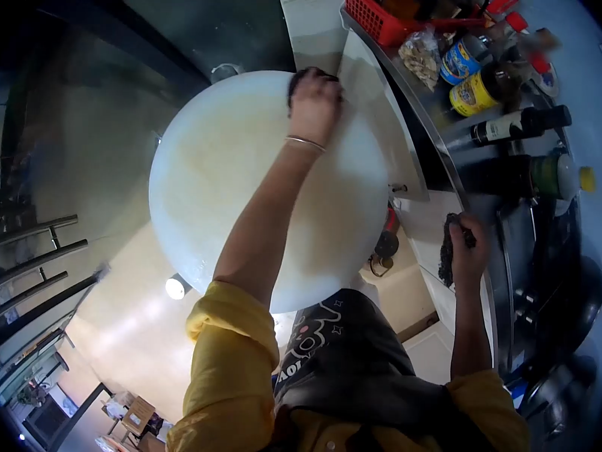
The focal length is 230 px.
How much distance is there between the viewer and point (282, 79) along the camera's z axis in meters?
0.325

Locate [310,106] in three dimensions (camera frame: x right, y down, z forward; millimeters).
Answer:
(11, -153, 269)

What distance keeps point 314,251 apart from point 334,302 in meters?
0.358

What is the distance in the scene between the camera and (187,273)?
392 millimetres

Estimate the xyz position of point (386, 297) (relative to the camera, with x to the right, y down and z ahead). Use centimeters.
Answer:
(48.1, 40.5, 120.4)

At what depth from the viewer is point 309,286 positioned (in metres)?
0.388

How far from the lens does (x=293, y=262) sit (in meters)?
0.385

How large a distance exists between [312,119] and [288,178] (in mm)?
83

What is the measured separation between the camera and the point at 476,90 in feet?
0.796

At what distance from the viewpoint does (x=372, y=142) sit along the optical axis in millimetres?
348

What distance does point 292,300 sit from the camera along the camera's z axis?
0.392 m

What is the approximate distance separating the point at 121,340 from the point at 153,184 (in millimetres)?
2026

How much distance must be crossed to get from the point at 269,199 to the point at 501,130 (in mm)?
397

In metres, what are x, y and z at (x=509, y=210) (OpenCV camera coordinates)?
(0.456, -0.038, 0.350)

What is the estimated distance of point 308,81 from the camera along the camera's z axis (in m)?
0.288

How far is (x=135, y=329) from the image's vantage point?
1339mm
